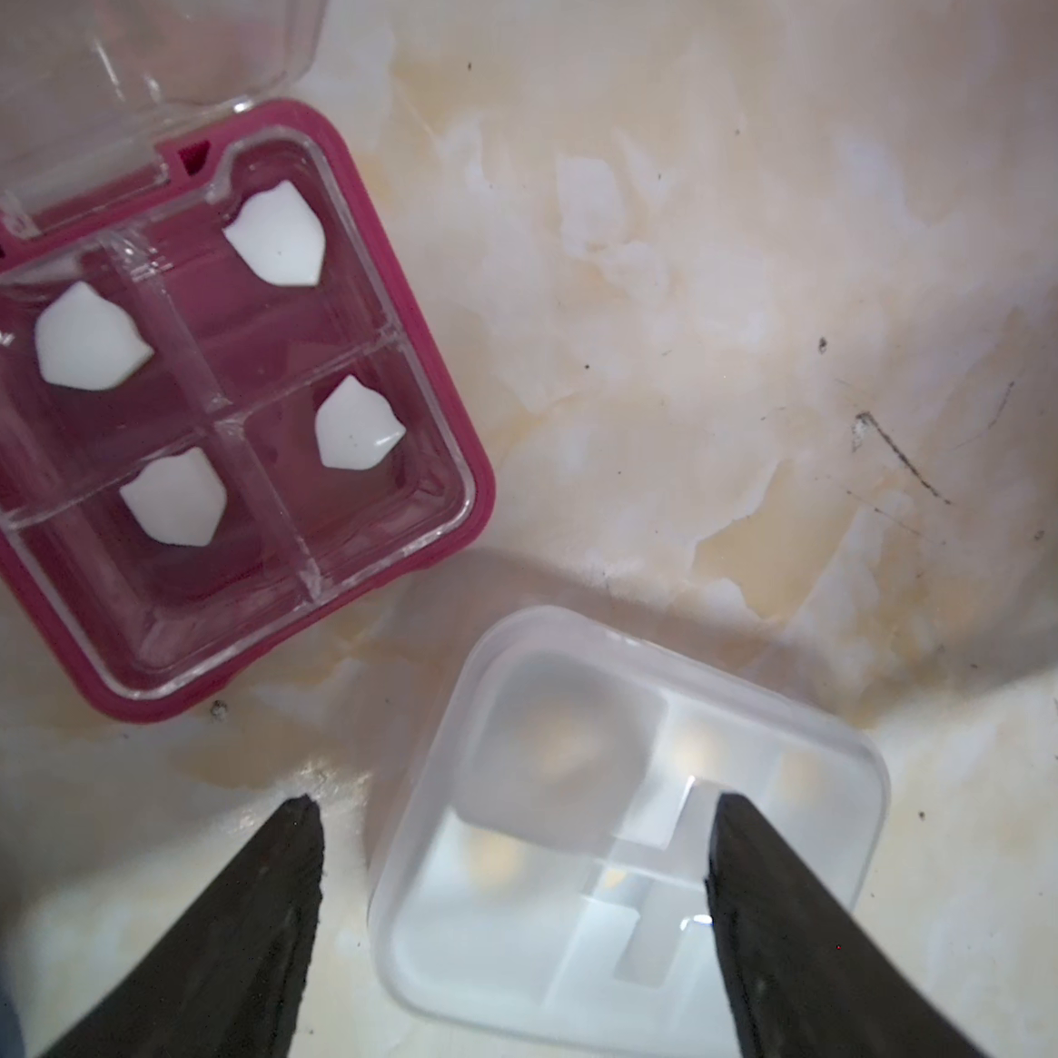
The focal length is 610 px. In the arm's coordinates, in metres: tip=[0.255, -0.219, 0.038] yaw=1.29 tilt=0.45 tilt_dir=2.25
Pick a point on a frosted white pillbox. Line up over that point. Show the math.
Frosted white pillbox: pixel (621, 817)
Spot straight below the gripper: (492, 810)
Gap right in the image ≈ 0.024 m
Gap up in the image ≈ -0.004 m
Image right, in the arm's axes = (cos(yaw), sin(yaw)) = (cos(1.29), sin(1.29)) = (0.277, 0.961)
Image up, in the arm's axes = (-sin(yaw), cos(yaw)) = (-0.961, 0.277)
Move = gap right × image right + gap up × image up = 0.024 × (0.277, 0.961) + (-0.004) × (-0.961, 0.277) = (0.010, 0.022) m
Goal = tip + move = (0.255, -0.219) + (0.010, 0.022) = (0.265, -0.197) m
Length of the move = √(0.010² + 0.022²) = 0.024 m
Lined up before moving (within 0.02 m)? 0.024 ≥ 0.02, so no
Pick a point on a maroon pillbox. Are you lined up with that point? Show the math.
Maroon pillbox: pixel (176, 412)
Spot straight below the gripper: (492, 810)
Gap right in the image ≈ -0.046 m
Gap up in the image ≈ 0.063 m
Image right, in the arm's axes = (cos(yaw), sin(yaw)) = (cos(1.29), sin(1.29)) = (0.277, 0.961)
Image up, in the arm's axes = (-sin(yaw), cos(yaw)) = (-0.961, 0.277)
Move = gap right × image right + gap up × image up = -0.046 × (0.277, 0.961) + 0.063 × (-0.961, 0.277) = (-0.073, -0.027) m
Goal = tip + move = (0.255, -0.219) + (-0.073, -0.027) = (0.182, -0.246) m
Length of the move = √((-0.073)² + (-0.027)²) = 0.078 m
Lined up (within 0.02 m)? 0.078 ≥ 0.02, so no
